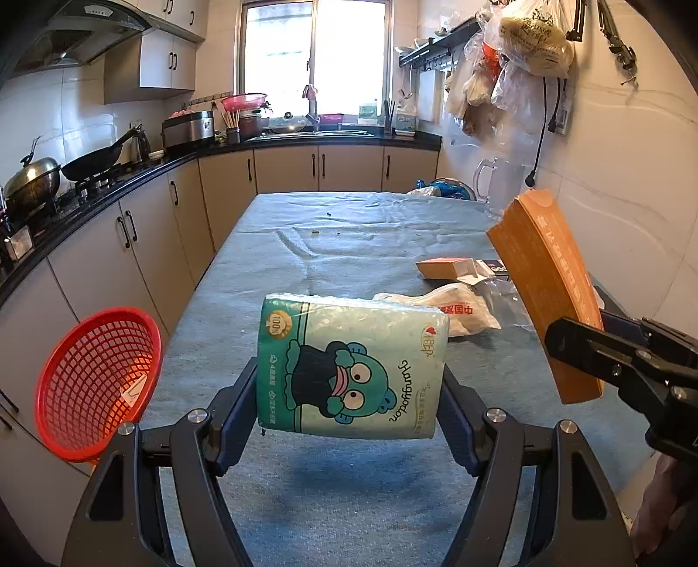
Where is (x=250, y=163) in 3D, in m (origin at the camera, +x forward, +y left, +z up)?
(1.331, 0.550, 0.724)

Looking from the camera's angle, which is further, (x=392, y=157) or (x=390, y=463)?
(x=392, y=157)

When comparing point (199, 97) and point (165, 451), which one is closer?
point (165, 451)

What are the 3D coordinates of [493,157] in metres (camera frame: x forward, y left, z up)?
(0.875, -0.598, 0.544)

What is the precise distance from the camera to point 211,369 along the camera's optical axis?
8.07 inches

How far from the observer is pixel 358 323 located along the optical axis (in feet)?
0.312

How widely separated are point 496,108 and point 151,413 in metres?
1.230

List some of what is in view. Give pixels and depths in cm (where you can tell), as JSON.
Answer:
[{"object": "tissue pack", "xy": [349, 366], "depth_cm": 9.3}, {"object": "bench", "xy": [349, 244], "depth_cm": 40.3}, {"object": "red basket", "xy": [94, 384]}]

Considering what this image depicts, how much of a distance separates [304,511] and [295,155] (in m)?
1.529

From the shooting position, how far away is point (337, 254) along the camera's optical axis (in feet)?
1.235

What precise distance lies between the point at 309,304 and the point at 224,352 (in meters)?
0.167

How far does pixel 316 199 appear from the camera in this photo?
57.2cm

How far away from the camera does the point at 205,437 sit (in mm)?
65

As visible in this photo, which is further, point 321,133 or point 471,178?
point 321,133

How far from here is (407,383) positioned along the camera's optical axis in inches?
3.65

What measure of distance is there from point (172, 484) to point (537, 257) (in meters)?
0.253

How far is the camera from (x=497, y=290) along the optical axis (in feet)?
0.828

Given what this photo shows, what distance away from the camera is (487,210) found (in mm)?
580
